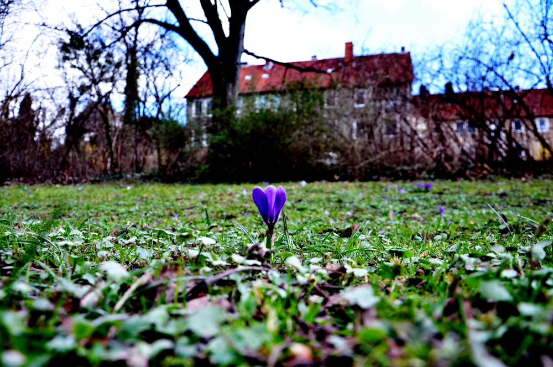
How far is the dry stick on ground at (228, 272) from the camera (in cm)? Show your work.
Endpoints: (186, 297), (267, 266)
True size ~ 6.9 cm
Size in the image = sqrt((267 - 186)**2 + (297 - 266)**2) = 87 px
Focal length ~ 440 px
Depth = focal length * true size / size in the image = 440 * 6.9 / 87 = 34.9 cm
